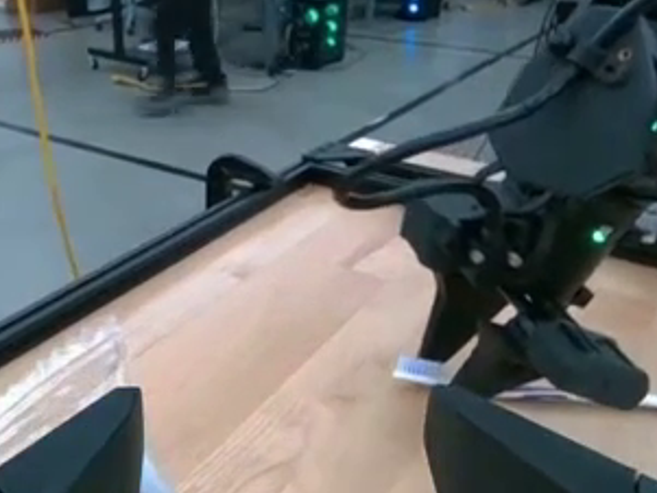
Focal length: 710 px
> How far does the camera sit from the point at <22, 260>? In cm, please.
235.0 centimeters
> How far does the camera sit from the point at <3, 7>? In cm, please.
569.6 centimeters
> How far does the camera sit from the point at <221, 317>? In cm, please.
51.5 centimeters
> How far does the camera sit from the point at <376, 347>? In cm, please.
49.7 centimeters
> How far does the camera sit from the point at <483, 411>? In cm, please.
9.7 centimeters
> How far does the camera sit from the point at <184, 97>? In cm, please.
436.7 centimeters
